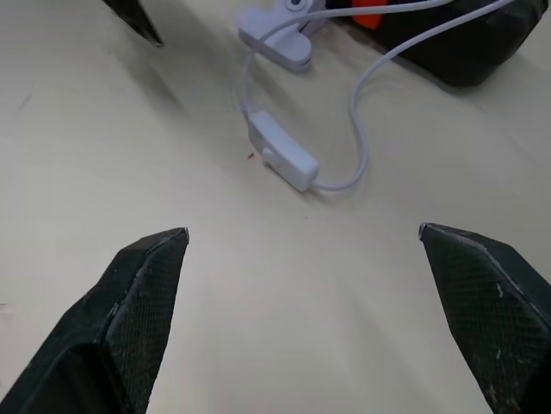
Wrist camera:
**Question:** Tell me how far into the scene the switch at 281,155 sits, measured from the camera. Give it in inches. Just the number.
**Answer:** 8.9

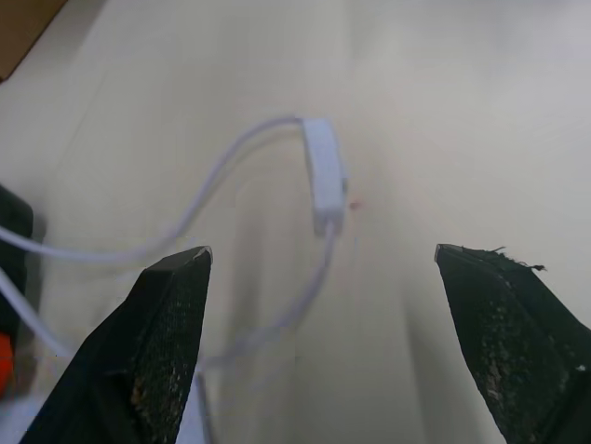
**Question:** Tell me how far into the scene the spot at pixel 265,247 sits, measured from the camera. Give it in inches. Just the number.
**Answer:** 7.4

